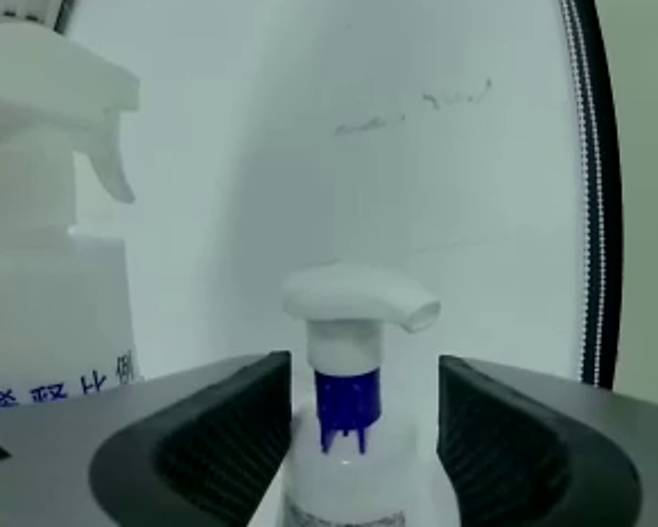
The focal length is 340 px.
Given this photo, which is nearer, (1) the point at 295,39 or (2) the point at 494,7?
(2) the point at 494,7

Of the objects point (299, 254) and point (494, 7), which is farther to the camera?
point (299, 254)

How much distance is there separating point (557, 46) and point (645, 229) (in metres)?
0.20

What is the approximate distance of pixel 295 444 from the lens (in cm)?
10.7

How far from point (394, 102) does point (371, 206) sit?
0.07 metres

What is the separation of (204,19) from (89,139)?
32.1cm

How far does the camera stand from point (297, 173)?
0.25 m

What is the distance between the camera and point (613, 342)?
0.836 ft

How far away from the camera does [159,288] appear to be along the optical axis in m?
0.42

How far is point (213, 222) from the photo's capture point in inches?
13.09

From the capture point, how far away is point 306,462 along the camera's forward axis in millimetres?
104

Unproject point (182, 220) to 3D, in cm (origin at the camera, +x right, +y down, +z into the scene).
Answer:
(-16.6, -4.4, 37.2)

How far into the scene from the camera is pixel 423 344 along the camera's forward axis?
0.20 meters

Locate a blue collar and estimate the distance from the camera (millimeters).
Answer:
(349, 401), 97 millimeters

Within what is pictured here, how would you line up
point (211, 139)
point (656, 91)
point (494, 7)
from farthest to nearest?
1. point (211, 139)
2. point (656, 91)
3. point (494, 7)

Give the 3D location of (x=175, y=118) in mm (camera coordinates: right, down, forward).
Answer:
(-188, -166, 368)

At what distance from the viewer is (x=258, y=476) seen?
8.9cm

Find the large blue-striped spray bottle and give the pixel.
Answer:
(32, 286)

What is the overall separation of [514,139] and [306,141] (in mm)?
148
